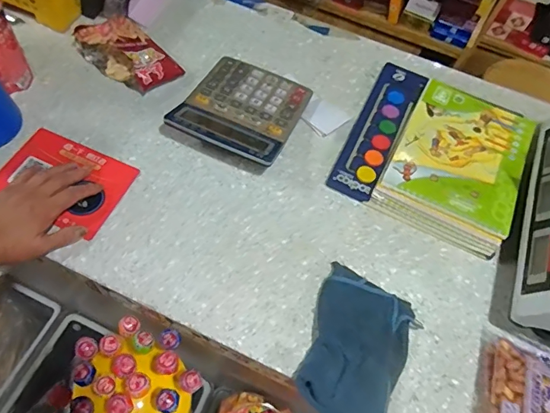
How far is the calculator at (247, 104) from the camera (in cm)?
64.9
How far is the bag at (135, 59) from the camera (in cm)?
68.5
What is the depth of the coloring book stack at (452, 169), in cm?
63.0
